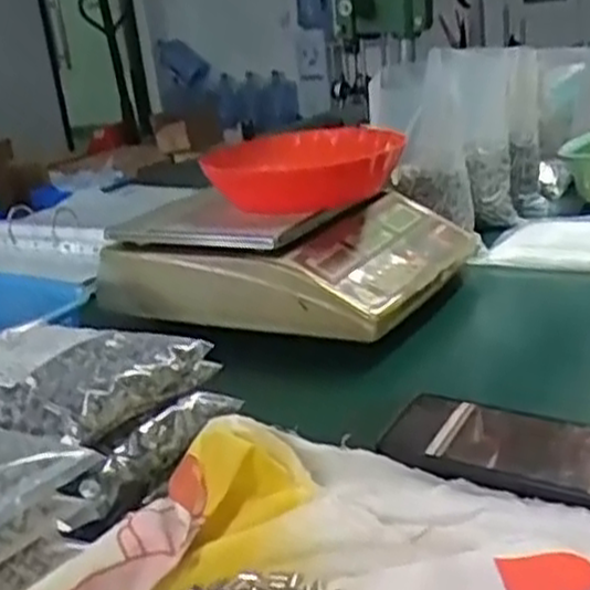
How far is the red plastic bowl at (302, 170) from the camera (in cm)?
89.0
